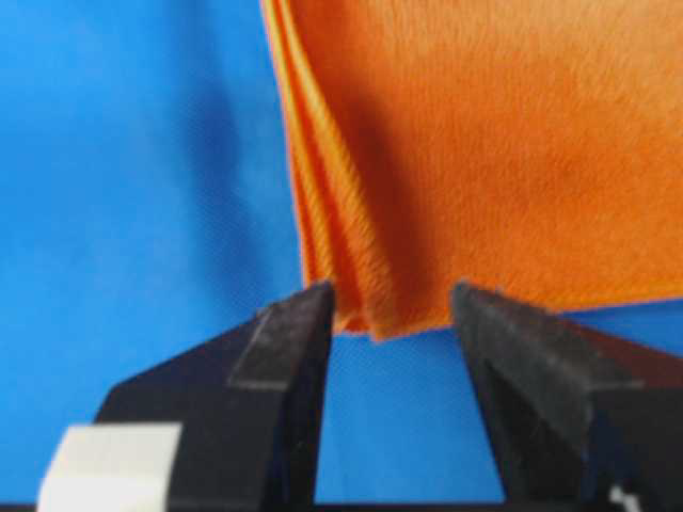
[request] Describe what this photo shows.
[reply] An orange cloth with a folded left edge lies on a blue surface. Two dark gripper fingers reach in from the bottom of the view, one on each side of the cloth's near corner. A white patch shows at the bottom left.
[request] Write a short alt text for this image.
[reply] A robot gripper approaches the folded corner of an orange cloth on a blue surface.
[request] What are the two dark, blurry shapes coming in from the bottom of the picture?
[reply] Gripper fingers
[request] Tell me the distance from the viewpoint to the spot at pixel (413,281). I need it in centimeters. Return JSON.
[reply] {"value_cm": 19.7}
